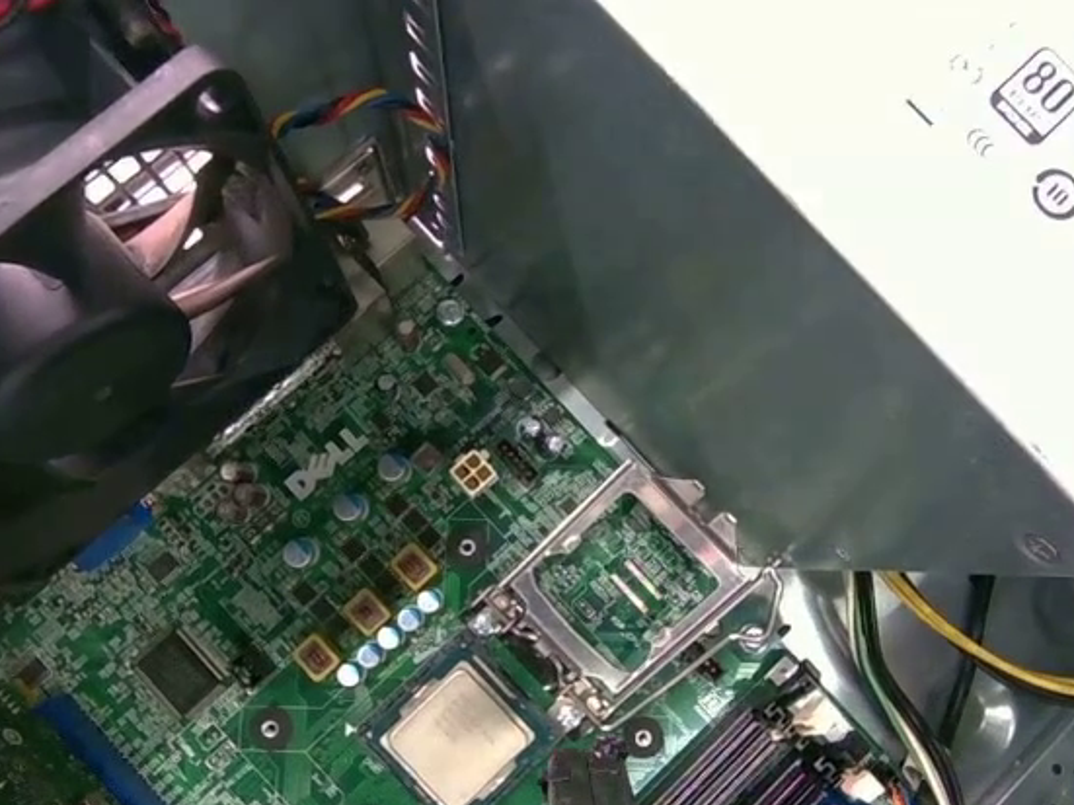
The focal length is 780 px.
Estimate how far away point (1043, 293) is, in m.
0.093
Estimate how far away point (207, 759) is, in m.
0.214
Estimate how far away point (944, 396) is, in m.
0.097
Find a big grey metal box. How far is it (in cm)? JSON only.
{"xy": [854, 254], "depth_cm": 9.3}
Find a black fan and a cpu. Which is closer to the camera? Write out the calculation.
Black fan: at (75, 291), depth ≈ 11.4 cm
Cpu: at (460, 735), depth ≈ 21.5 cm
Comparison: 11.4 < 21.5
Closer: black fan
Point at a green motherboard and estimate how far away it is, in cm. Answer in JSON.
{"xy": [209, 585], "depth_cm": 22.0}
